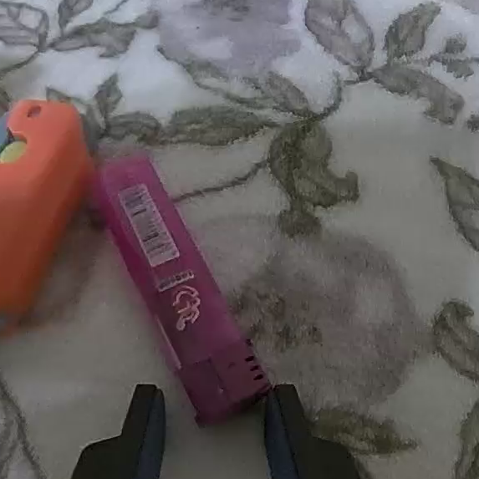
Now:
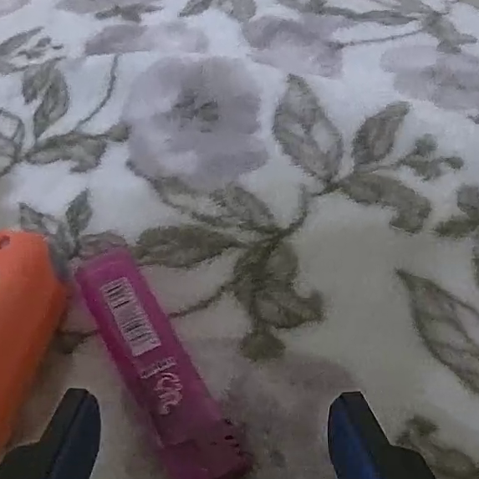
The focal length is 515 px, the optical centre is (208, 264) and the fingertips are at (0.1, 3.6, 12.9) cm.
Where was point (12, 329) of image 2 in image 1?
[41, 196]
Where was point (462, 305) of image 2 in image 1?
out of view
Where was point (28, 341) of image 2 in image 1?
[55, 211]
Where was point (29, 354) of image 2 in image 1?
[56, 225]
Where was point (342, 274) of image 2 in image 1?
[377, 159]
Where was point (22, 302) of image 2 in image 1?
[52, 168]
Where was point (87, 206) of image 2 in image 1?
[116, 88]
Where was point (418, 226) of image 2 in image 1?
[451, 118]
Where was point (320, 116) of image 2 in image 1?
[352, 10]
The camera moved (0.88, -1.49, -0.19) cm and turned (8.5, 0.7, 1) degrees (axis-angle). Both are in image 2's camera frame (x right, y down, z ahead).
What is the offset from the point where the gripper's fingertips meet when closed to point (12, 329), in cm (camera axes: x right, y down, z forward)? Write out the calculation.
In image 1: (41, 196)
Lens distortion: too large to triangulate
Depth by eye ≈ 14.3 cm
Right of the camera ≈ -5.8 cm
Down from the camera ≈ 1.9 cm
From the fingertips = (right, down, depth) - fingertips = (-5.8, 1.9, 14.3) - (0.1, 3.6, 12.9) = (-5.9, -1.7, 1.4) cm
Would the fingertips close on that exact spot? no
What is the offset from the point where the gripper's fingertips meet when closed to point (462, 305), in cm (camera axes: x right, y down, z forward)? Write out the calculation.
In image 1: out of view, so can't triangulate
Depth by eye ≈ 15.4 cm
Right of the camera ≈ 8.3 cm
Down from the camera ≈ 1.3 cm
From the fingertips = (right, down, depth) - fingertips = (8.3, 1.3, 15.4) - (0.1, 3.6, 12.9) = (8.2, -2.3, 2.5) cm
Would the fingertips close on that exact spot? no
